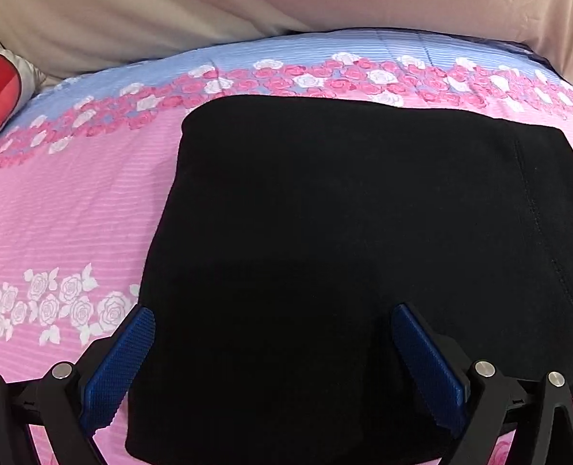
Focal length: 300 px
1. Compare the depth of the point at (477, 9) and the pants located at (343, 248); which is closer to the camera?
pants located at (343, 248)
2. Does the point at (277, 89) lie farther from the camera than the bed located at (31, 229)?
yes
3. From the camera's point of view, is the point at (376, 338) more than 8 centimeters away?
yes
